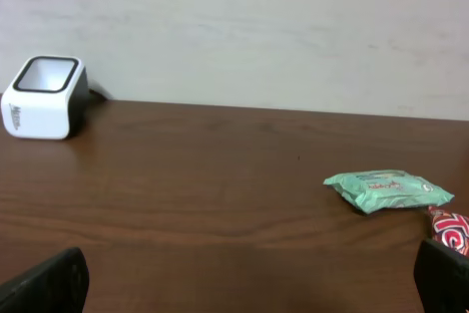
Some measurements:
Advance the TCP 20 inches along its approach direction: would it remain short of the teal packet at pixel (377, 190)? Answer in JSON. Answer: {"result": false}
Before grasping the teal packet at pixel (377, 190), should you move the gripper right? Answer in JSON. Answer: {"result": true}
